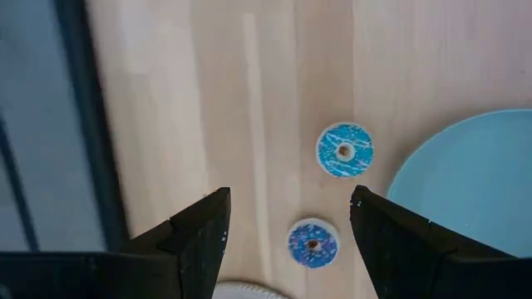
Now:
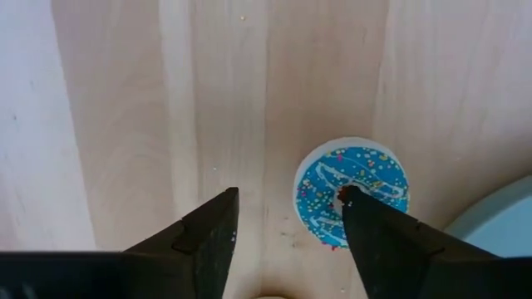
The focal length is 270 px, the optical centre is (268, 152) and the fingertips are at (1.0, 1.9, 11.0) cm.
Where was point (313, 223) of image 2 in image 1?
[327, 164]
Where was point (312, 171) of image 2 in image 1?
[324, 137]
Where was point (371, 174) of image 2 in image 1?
[352, 136]
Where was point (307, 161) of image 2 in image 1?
[323, 132]
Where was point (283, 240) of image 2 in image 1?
[314, 184]
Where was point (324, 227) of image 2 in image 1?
[333, 166]
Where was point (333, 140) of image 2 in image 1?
[335, 122]
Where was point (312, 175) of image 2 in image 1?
[324, 139]
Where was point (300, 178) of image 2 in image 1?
[319, 142]
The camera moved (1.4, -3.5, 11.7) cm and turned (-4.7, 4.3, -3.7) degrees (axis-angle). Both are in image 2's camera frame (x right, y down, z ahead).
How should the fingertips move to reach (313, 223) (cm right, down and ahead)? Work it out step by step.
In image 1: (327, 164)
Lens distortion: small
Without the rotation = (327, 164) rotated by (4.7, -4.3, 3.7) degrees = (306, 145)
Shift in y = 145 − 223 = -78 px
Pixels from centre = 145 − 152 = -7 px
Depth = (focal length × move down − pixels from centre × move ahead) ÷ shift = (270 × (-3.5) − (-7) × 11.7) ÷ (-78) = (-945 − (-81.9)) ÷ (-78) = -863.1 ÷ (-78) = 11.1 cm
Right of the camera = (x − centre x) × depth ÷ focal length = (313 − 268) × 11.1 ÷ 270 = 1.9 cm
Down from the camera = (y − centre y) × depth ÷ focal length = (223 − 152) × 11.1 ÷ 270 = 2.9 cm
Offset = (right, down, depth) − fingertips = (1.9, 2.9, 11.1) − (1.0, 1.9, 11.0) = (0.9, 1.0, 0.1) cm
If I closed now, would that point be between the fingertips? maybe
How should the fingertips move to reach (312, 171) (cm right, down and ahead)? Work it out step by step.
In image 1: (324, 137)
Lens distortion: small
Without the rotation = (324, 137) rotated by (4.7, -4.3, 3.7) degrees = (305, 118)
Shift in y = 118 − 171 = -53 px
Pixels from centre = 118 − 152 = -34 px
Depth = (focal length × move down − pixels from centre × move ahead) ÷ shift = (270 × (-3.5) − (-34) × 11.7) ÷ (-53) = (-945 − (-397.8)) ÷ (-53) = -547.2 ÷ (-53) = 10.3 cm
Right of the camera = (x − centre x) × depth ÷ focal length = (312 − 268) × 10.3 ÷ 270 = 1.7 cm
Down from the camera = (y − centre y) × depth ÷ focal length = (171 − 152) × 10.3 ÷ 270 = 0.7 cm
Offset = (right, down, depth) − fingertips = (1.7, 0.7, 10.3) − (1.0, 1.9, 11.0) = (0.7, -1.2, -0.7) cm
If I closed now, would that point be between the fingertips? maybe
